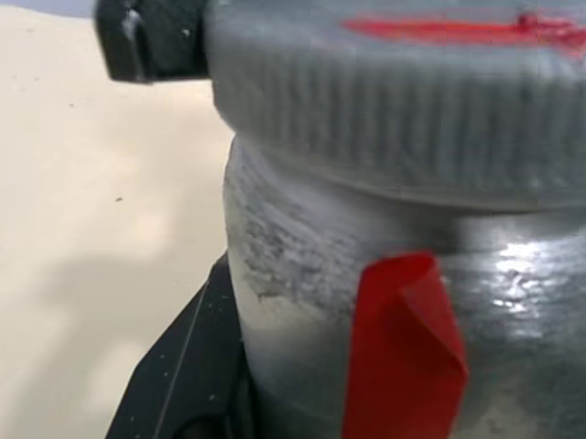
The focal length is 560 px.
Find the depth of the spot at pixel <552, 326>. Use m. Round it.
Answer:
about 0.05m
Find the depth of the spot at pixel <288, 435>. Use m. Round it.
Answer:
about 0.06m
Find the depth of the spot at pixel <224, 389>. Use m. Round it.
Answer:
about 0.06m
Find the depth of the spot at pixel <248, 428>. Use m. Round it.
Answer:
about 0.06m
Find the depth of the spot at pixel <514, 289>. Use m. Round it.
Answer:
about 0.05m
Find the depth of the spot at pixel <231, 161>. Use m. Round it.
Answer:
about 0.06m
